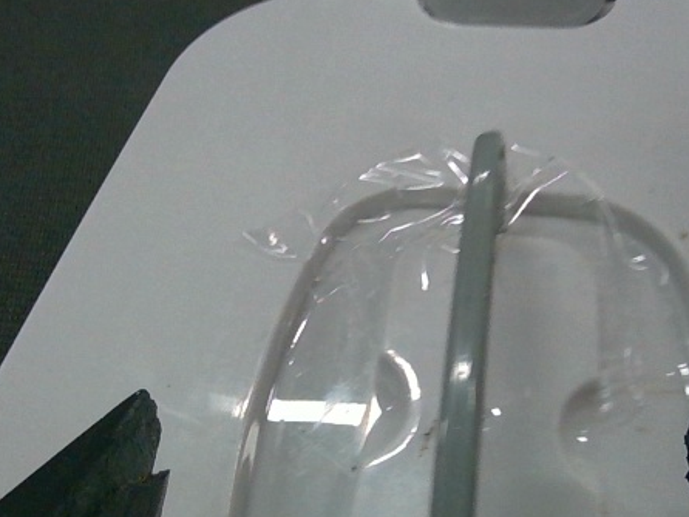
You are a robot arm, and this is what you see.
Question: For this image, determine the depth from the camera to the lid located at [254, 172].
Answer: The depth is 17.2 cm.

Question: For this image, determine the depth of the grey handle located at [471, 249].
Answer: The depth is 11.2 cm.

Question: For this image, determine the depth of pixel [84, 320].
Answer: The depth is 14.9 cm.

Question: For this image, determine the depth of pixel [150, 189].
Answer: The depth is 17.4 cm.

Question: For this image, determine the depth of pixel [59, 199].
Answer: The depth is 20.2 cm.

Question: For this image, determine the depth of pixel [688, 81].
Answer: The depth is 17.3 cm.

